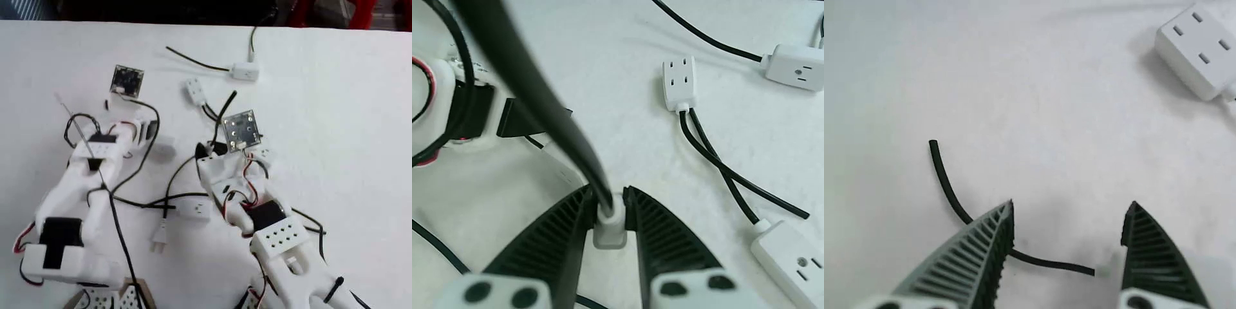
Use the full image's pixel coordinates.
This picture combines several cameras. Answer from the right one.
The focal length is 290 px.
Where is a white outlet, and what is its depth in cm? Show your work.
Pixel: (1200, 48)
Opposite edges: (1172, 19), (1230, 84)
Size in pixels = sqrt((1230 - 1172)^2 + (84 - 19)^2) = 87 px
True size ≈ 5.0 cm
Depth = focal length * true size / size in pixels = 290 * 5.0 / 87 = 16.7 cm
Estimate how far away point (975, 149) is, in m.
0.18
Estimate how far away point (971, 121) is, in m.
0.19
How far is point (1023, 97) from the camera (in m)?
0.19
